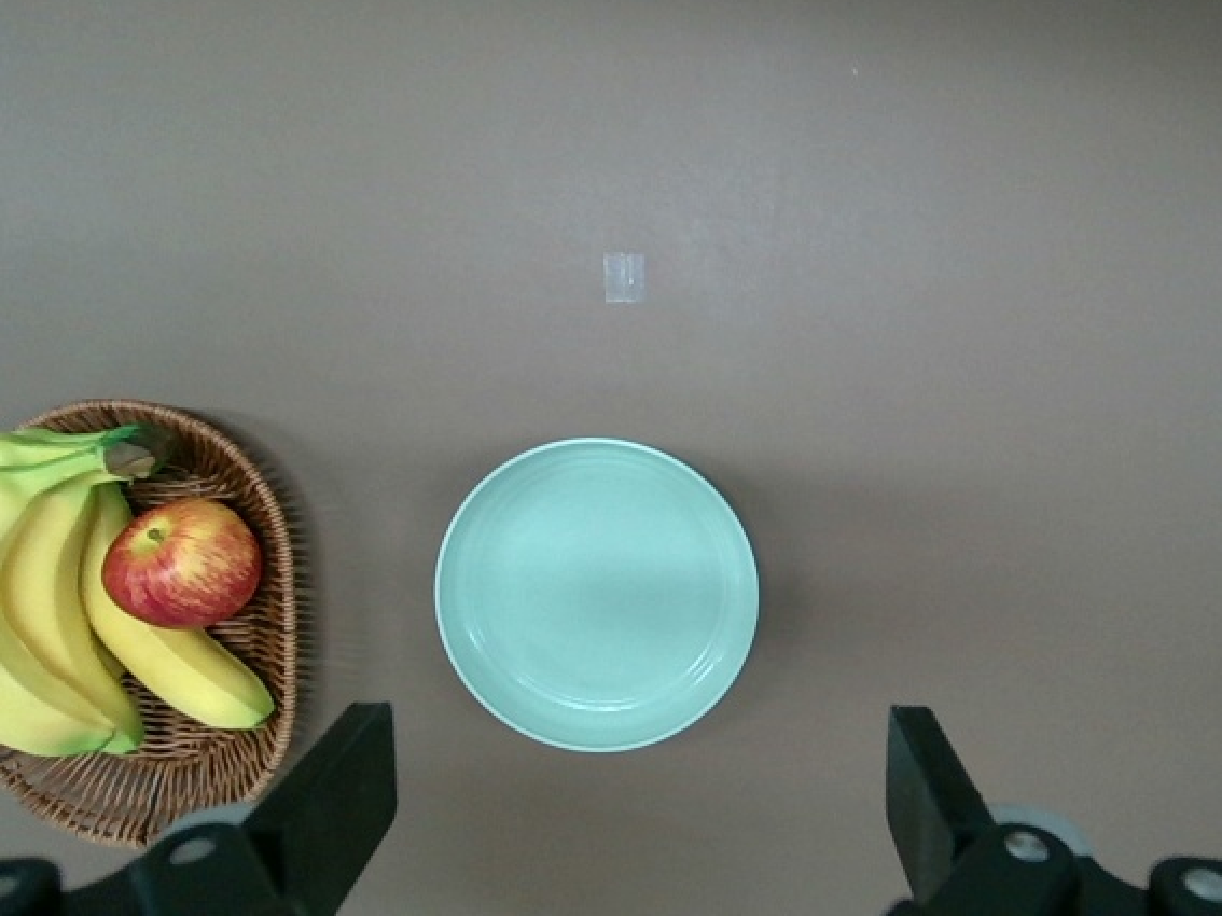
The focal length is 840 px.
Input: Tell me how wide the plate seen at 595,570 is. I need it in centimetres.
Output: 19.7cm
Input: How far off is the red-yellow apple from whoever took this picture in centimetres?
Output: 46.2cm
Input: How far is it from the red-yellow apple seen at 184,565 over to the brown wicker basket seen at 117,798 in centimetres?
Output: 19.4cm
